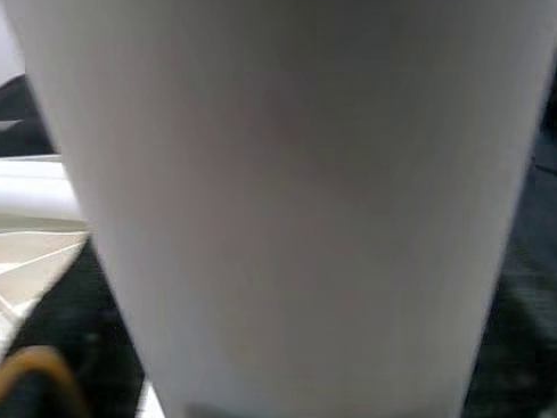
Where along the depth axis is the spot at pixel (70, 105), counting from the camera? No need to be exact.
Approx. 5 cm
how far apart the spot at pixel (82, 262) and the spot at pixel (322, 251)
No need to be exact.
Approx. 4 cm
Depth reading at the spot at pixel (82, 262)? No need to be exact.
Approx. 7 cm
